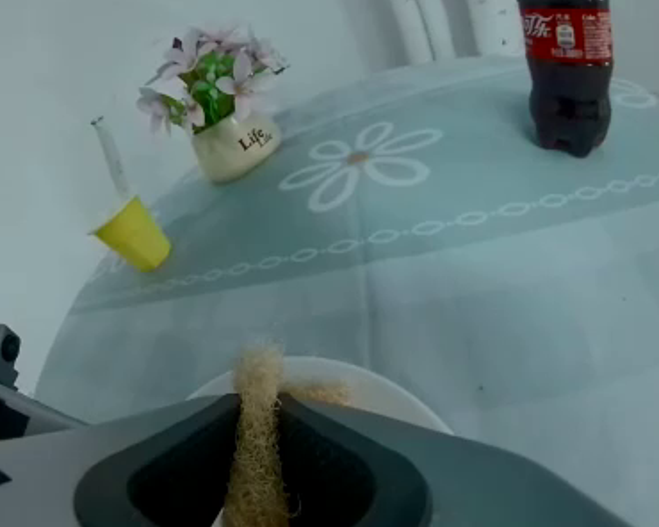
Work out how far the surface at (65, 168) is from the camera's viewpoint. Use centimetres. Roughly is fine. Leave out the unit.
43
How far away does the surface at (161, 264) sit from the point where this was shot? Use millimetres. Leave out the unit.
254
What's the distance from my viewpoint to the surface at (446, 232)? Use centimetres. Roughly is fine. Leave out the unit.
16
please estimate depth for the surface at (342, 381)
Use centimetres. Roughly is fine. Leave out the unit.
12
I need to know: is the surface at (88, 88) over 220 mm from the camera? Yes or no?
yes
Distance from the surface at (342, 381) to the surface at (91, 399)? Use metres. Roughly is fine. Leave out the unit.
0.20
